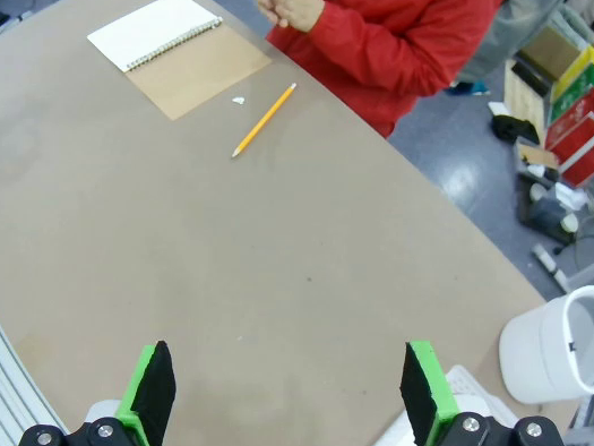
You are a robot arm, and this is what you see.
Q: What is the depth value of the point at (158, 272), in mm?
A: 476 mm.
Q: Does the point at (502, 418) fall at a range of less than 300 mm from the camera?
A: No.
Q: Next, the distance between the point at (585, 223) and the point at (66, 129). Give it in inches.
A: 93.0 in.
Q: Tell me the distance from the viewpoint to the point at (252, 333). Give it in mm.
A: 465 mm.
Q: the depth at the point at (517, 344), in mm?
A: 463 mm.
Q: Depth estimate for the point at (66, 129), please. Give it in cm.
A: 53.8 cm.
